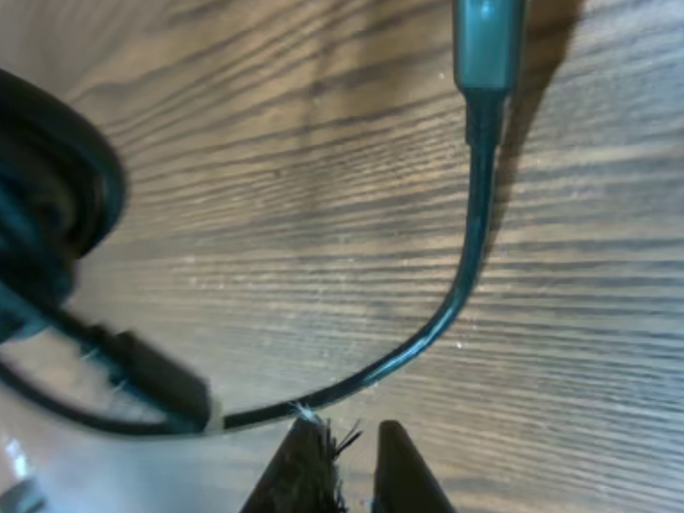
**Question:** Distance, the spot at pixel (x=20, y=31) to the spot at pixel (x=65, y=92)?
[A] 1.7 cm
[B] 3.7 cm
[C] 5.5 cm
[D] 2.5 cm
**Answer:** [B]

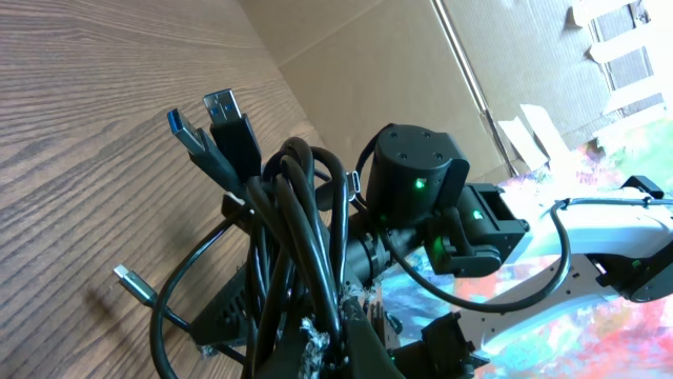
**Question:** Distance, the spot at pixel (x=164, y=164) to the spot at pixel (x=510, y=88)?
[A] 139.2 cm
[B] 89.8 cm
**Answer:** [B]

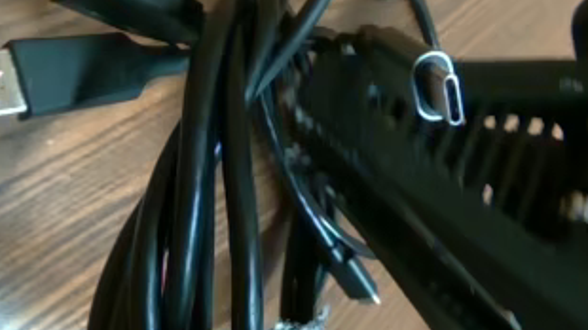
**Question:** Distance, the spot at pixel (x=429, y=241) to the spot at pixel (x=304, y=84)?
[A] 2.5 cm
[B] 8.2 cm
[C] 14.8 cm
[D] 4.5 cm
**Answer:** [D]

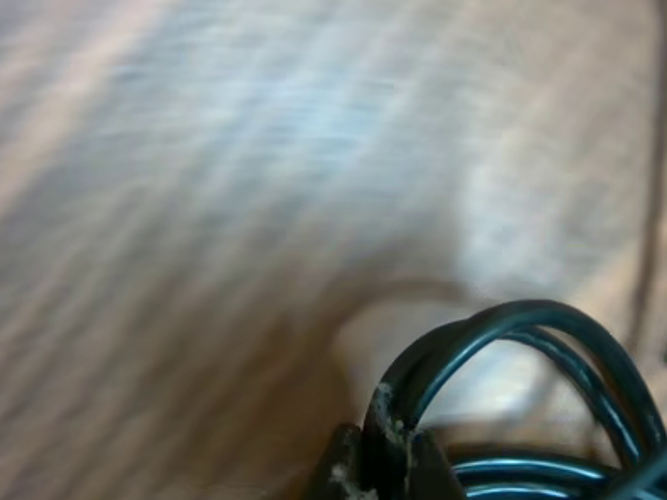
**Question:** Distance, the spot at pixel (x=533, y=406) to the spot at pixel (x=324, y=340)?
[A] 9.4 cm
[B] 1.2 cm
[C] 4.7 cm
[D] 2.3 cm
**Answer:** [C]

